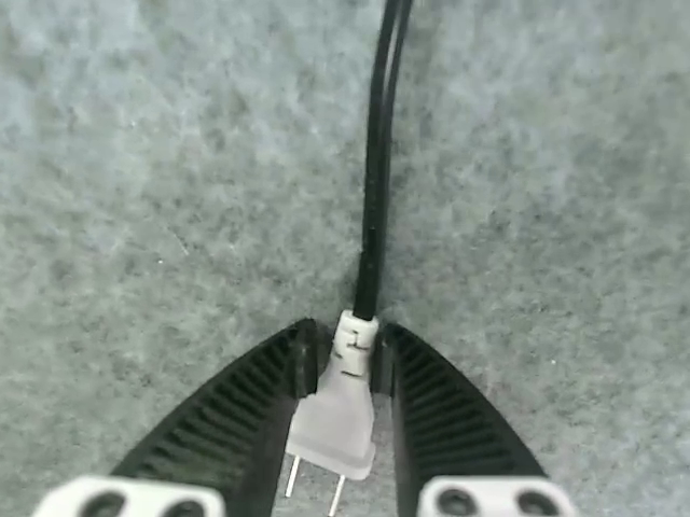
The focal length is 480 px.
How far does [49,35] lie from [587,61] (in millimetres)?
104

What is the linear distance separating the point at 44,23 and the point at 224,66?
0.115 feet

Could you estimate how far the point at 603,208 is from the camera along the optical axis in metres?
0.108

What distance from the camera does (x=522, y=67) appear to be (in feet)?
0.312

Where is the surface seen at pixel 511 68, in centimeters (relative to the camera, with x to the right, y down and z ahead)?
(3.0, -3.7, 9.5)

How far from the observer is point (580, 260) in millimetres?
113

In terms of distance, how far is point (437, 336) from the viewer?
4.84 inches

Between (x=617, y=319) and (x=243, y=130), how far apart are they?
0.099 metres

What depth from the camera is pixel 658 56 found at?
0.095m

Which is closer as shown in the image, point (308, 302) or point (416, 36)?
point (416, 36)

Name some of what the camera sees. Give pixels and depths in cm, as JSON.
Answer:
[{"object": "white two-prong plug", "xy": [334, 421], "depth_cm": 12.6}]

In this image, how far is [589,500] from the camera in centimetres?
14.8

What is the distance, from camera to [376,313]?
11.9 centimetres

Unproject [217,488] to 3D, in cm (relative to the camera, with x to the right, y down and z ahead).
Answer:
(-2.2, 3.6, 7.7)

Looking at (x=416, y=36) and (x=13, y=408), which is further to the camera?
(x=13, y=408)

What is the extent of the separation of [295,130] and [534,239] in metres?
0.059

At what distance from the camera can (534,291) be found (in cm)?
11.7
